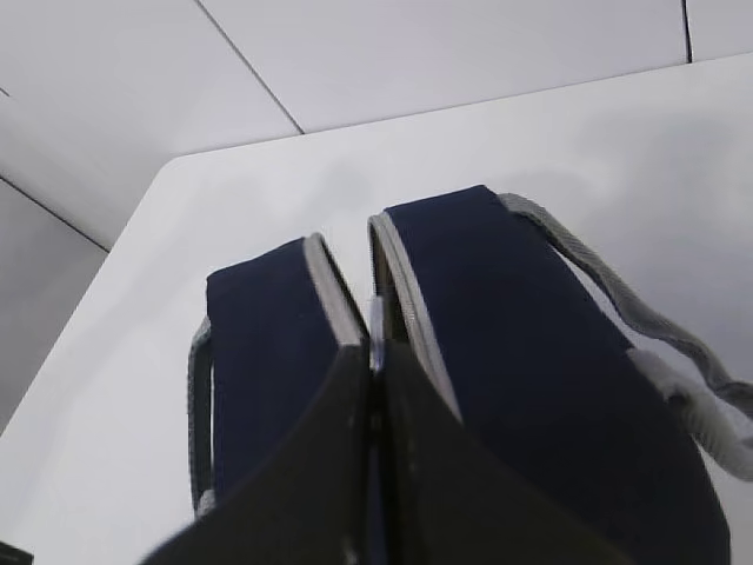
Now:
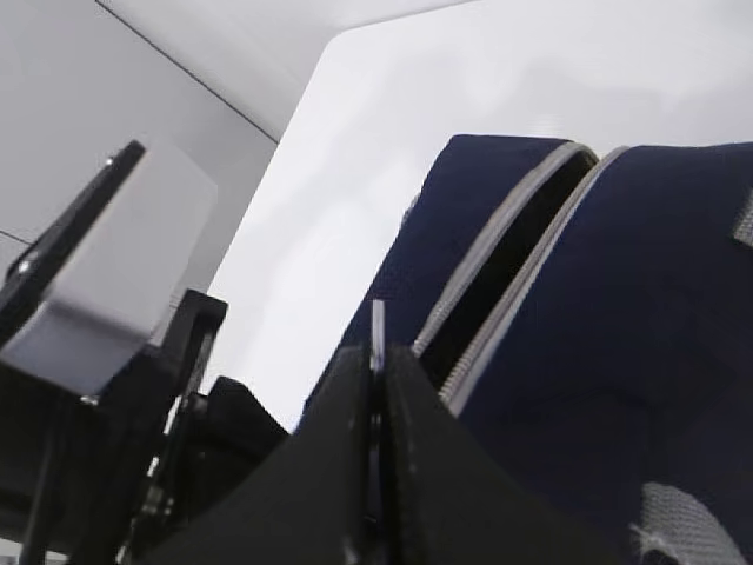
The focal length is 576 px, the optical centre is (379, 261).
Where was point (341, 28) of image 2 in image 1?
[175, 153]
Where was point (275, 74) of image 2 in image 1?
[112, 193]
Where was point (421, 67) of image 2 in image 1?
[245, 192]
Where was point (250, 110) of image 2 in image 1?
[87, 227]
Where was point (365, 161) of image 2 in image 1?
[185, 281]
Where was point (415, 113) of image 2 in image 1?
[236, 235]
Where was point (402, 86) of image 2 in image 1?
[227, 209]
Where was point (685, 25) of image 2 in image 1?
[455, 166]
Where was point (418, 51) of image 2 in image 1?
[243, 177]
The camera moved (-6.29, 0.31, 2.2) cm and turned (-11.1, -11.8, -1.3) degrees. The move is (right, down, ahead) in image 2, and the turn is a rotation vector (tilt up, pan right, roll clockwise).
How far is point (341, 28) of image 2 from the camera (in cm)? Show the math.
Same point in image 1: (175, 153)
Lens distortion: small
With the camera's turn undone = (175, 153) rotated by (11.1, 11.8, 1.3) degrees = (298, 37)
Disparity in x = 298 − 341 = -43 px
Pixels from centre = 298 − 379 = -81 px
Depth = (focal length × move right − pixels from centre × move ahead) / disparity = (576 × (-6.29) − (-81) × 2.2) / (-43) = (-3623.04 − (-178.2)) / (-43) = -3444.84 / (-43) = 80.1 cm
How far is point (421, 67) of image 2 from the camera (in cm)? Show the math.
Same point in image 1: (245, 192)
Lens distortion: small
With the camera's turn undone = (245, 192) rotated by (11.1, 11.8, 1.3) degrees = (366, 76)
Disparity in x = 366 − 421 = -55 px
Pixels from centre = 366 − 379 = -13 px
Depth = (focal length × move right − pixels from centre × move ahead) / disparity = (576 × (-6.29) − (-13) × 2.2) / (-55) = (-3623.04 − (-28.6)) / (-55) = -3594.44 / (-55) = 65.4 cm
